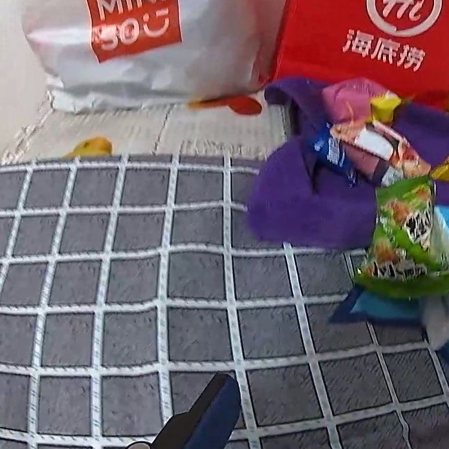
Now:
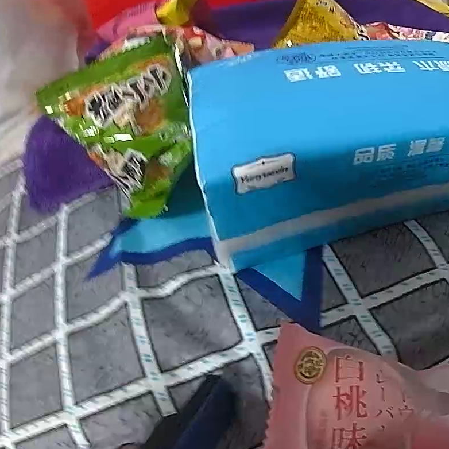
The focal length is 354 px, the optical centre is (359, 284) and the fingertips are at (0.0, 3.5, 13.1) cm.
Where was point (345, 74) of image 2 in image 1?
out of view
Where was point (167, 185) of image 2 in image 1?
[420, 286]
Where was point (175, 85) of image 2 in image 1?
[433, 217]
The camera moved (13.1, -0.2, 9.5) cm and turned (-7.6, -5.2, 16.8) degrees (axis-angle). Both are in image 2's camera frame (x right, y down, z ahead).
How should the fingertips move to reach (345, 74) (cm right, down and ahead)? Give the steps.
Match in image 1: out of view, so can't triangulate
Estimated depth ≈ 12.1 cm
Right of the camera ≈ -0.5 cm
Down from the camera ≈ -8.3 cm
From the fingertips = (right, down, depth) - fingertips = (-0.5, -8.3, 12.1) - (0.0, 3.5, 13.1) = (-0.5, -11.8, -1.0) cm
Would closing now pinch that exact spot? no
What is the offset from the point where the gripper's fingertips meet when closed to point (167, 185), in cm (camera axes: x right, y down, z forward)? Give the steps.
Match in image 1: (420, 286)
Lens distortion: too large to triangulate
Estimated depth ≈ 11.9 cm
Right of the camera ≈ -7.5 cm
Down from the camera ≈ -3.9 cm
From the fingertips = (right, down, depth) - fingertips = (-7.5, -3.9, 11.9) - (0.0, 3.5, 13.1) = (-7.5, -7.4, -1.2) cm
Would closing now pinch that exact spot? no
